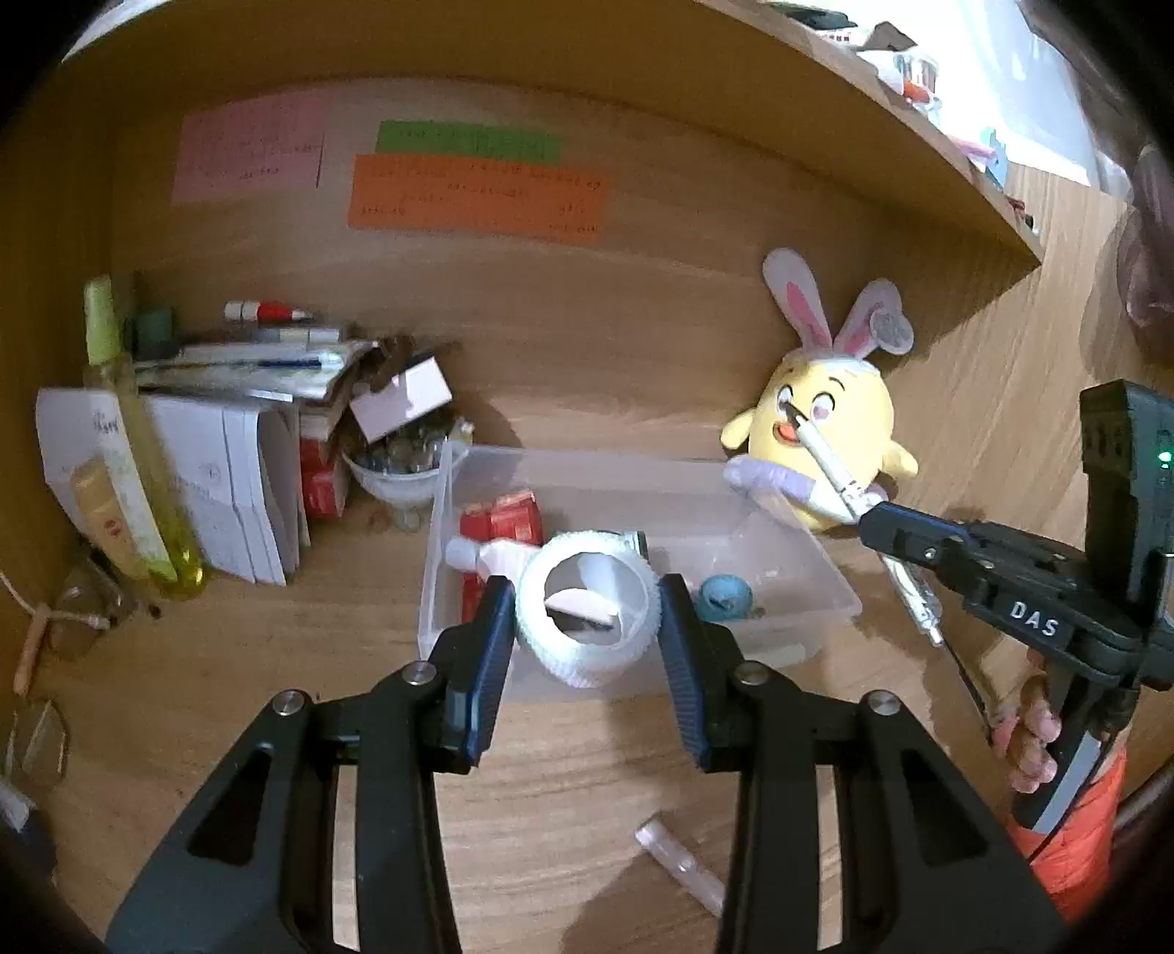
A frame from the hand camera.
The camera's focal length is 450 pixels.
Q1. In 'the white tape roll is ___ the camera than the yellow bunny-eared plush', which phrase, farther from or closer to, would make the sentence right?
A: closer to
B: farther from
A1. A: closer to

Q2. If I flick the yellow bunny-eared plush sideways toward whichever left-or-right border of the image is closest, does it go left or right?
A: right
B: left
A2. A: right

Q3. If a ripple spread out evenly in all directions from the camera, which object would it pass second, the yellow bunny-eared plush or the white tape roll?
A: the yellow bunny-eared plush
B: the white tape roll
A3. A: the yellow bunny-eared plush

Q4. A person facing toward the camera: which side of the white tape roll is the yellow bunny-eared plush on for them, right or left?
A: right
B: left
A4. B: left

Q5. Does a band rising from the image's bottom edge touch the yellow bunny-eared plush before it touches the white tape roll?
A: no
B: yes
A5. A: no

